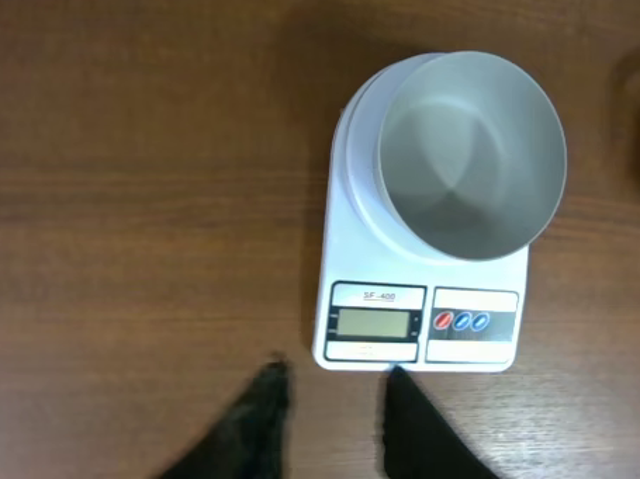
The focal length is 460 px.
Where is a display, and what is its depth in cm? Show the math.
Pixel: (363, 323)
Endpoints: (338, 322), (407, 324)
Size in the image = sqrt((407 - 338)**2 + (324 - 322)**2) = 69 px
True size ~ 4.9 cm
Depth = focal length * true size / size in the image = 460 * 4.9 / 69 = 32.7 cm
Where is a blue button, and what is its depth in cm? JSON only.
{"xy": [463, 319], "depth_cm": 32.8}
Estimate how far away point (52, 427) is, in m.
0.280
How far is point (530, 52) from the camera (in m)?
0.368
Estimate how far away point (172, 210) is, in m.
0.299
